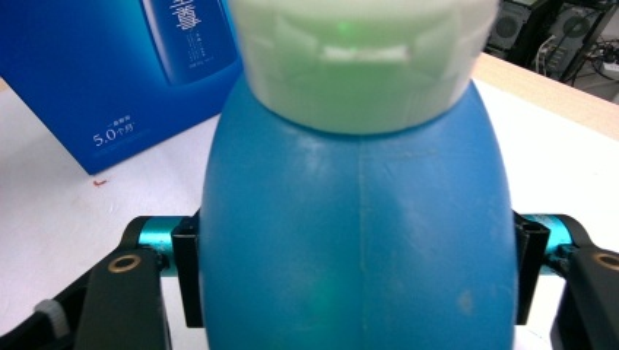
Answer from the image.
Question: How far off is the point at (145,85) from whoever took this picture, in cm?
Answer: 25.3 cm

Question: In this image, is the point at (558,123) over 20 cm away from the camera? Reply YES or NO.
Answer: YES

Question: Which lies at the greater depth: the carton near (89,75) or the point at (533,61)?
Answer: the point at (533,61)

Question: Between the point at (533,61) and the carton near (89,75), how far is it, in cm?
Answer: 102.0 cm

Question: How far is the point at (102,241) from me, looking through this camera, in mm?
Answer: 229 mm

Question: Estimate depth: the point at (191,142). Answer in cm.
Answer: 29.3 cm

